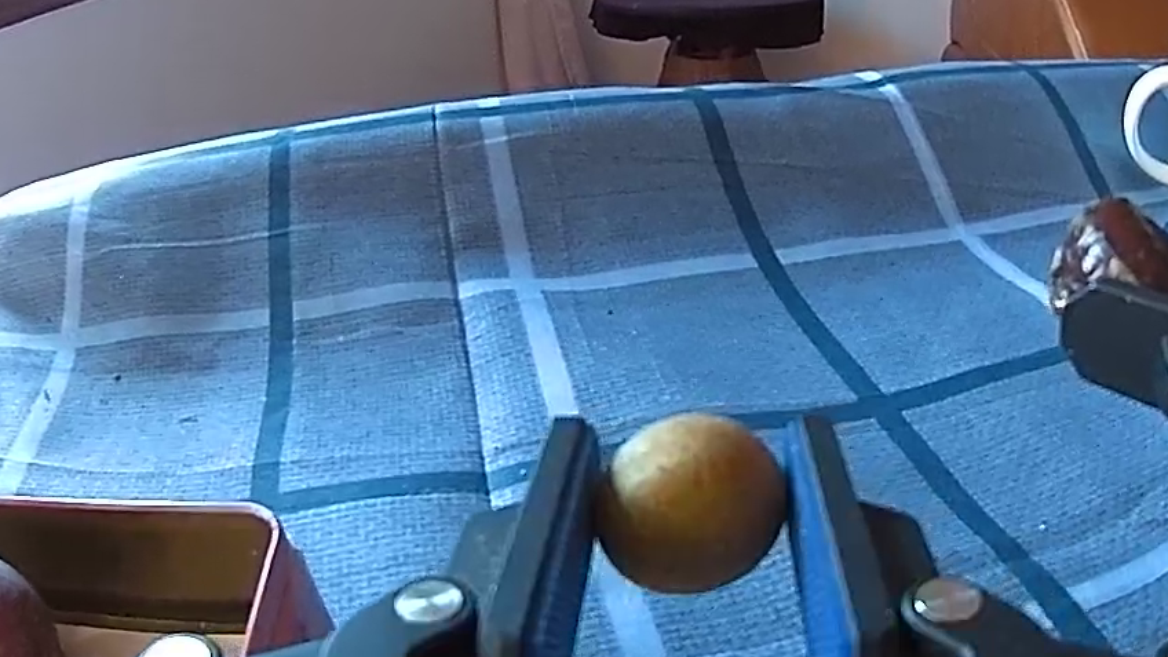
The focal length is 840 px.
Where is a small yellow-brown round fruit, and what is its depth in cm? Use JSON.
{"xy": [694, 502], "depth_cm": 10.5}
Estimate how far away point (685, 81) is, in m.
2.16
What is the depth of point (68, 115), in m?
1.00
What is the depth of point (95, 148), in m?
1.06
